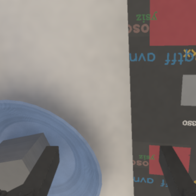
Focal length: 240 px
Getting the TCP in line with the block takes 3 inches to the left and 1 inch down.
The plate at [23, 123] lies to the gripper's left.
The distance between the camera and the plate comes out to 9 inches.
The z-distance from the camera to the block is 8 inches.
